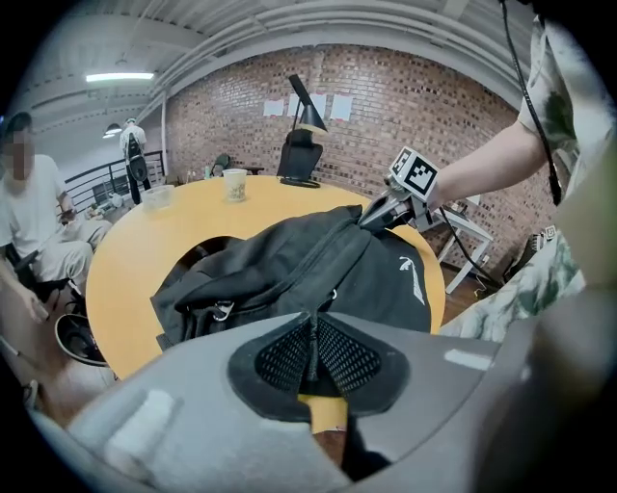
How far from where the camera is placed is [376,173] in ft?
5.109

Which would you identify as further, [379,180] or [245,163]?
[245,163]

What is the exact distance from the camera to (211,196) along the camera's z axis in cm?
43.0

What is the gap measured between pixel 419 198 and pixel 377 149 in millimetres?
1633

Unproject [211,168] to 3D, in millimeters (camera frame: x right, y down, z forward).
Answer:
(-2042, -1497, 2420)

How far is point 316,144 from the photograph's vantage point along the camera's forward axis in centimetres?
123.3

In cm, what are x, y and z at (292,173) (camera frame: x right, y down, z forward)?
(-20.4, -71.0, 140.7)

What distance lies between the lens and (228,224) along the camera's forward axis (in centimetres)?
29.6

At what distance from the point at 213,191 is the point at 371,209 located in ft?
1.834

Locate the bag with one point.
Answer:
[317,259]

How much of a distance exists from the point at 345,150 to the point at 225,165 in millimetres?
1980

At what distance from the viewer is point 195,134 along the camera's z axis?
7.037ft

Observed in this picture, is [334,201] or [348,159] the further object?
[348,159]

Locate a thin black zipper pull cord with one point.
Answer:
[311, 331]

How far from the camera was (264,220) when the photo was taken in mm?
334

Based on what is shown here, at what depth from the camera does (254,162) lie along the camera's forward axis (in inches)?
80.14

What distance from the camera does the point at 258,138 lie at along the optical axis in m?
1.809

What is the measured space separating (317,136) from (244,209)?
1740 millimetres

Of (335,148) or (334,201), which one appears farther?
(335,148)
